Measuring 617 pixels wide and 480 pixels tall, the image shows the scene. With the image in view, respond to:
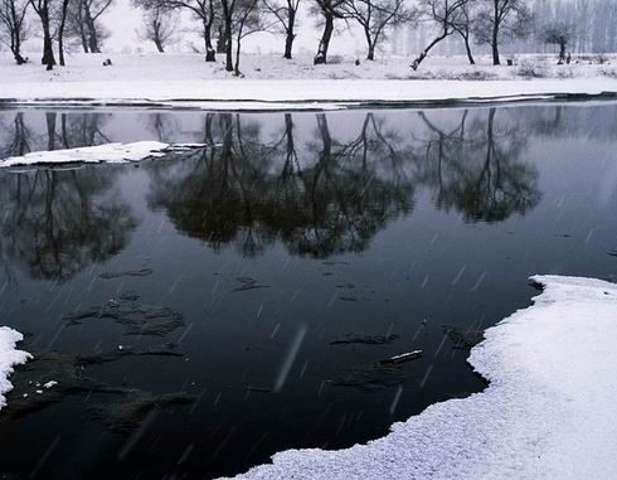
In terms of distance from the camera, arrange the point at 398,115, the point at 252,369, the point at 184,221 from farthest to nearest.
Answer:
the point at 398,115 → the point at 184,221 → the point at 252,369

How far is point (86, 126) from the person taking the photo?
2271 centimetres

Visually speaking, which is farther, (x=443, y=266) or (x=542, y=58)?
(x=542, y=58)

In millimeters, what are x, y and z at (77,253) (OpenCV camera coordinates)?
(-3349, 200, 8915)

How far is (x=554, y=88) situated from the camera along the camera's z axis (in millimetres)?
40186

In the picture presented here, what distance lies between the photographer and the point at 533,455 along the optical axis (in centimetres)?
440

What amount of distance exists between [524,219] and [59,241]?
774 centimetres

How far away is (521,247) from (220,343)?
526 cm

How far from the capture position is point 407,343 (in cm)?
627

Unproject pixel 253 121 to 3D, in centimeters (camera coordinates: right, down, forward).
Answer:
(-219, -474, 2467)

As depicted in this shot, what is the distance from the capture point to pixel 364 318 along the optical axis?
22.4 feet

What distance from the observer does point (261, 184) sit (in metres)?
13.4

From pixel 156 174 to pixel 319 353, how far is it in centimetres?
935

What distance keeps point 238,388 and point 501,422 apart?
2.12m

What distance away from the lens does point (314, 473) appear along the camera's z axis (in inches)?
167

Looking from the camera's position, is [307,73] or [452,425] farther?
[307,73]

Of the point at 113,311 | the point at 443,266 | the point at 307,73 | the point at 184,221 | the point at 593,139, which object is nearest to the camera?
the point at 113,311

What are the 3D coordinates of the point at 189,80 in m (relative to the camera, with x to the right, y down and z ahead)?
(-8.88, -11.94, 45.65)

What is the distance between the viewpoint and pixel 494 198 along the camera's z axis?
12.6m

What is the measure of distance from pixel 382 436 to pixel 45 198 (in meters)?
9.34

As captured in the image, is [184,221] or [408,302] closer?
[408,302]

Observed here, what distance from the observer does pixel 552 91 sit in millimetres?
38803

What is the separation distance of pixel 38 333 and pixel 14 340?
302mm
